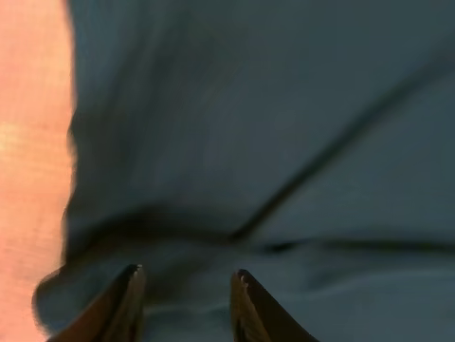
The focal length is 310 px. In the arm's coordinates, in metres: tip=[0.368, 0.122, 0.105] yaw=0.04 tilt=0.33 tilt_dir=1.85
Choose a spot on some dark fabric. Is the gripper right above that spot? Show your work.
Dark fabric: at (311, 103)
Where the gripper would land: (201, 201)
Error right in the image ≈ 0.067 m
Error up in the image ≈ 0.063 m
Image right, in the arm's axes = (cos(yaw), sin(yaw)) = (cos(0.04), sin(0.04)) = (0.999, 0.040)
Image up, in the arm's axes = (-sin(yaw), cos(yaw)) = (-0.040, 0.999)
Move = error right × image right + error up × image up = 0.067 × (0.999, 0.040) + 0.063 × (-0.040, 0.999) = (0.064, 0.066) m
Target = tip + move = (0.368, 0.122) + (0.064, 0.066) = (0.432, 0.188) m
Distance to move = √(0.064² + 0.066²) = 0.092 m
Lined up (within 0.02 m)? 0.092 ≥ 0.02, so no
